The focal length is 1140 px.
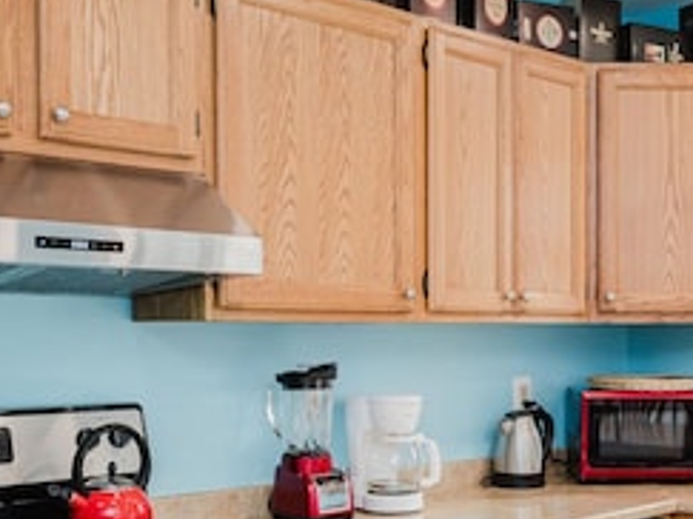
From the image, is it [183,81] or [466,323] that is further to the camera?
[466,323]

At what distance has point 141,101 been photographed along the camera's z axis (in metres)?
2.46

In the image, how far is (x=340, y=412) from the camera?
3.12m

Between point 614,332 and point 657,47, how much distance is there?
101 centimetres

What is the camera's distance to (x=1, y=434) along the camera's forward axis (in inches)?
98.0

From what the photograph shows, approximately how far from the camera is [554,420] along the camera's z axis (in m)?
3.74

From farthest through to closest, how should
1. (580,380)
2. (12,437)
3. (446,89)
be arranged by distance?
1. (580,380)
2. (446,89)
3. (12,437)

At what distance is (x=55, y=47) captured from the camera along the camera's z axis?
235cm

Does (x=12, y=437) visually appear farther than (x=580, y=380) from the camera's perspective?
No

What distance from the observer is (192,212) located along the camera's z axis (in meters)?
2.39

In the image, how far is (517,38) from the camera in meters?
3.30

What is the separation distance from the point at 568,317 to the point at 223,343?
103cm

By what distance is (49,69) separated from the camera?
2.34 metres

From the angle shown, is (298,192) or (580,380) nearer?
(298,192)

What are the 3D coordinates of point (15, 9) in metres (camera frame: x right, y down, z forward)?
(-0.61, -0.47, 2.31)

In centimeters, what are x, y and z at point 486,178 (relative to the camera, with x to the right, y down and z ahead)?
(38, -22, 310)

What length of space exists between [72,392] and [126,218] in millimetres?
568

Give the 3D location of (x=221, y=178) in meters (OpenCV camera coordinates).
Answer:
(-0.27, -0.17, 2.57)

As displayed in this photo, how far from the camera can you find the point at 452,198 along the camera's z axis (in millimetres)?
3011

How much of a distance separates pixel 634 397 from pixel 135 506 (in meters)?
1.62

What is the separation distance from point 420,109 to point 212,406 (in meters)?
0.92

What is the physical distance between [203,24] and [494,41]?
35.7 inches

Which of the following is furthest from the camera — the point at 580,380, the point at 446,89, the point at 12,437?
the point at 580,380
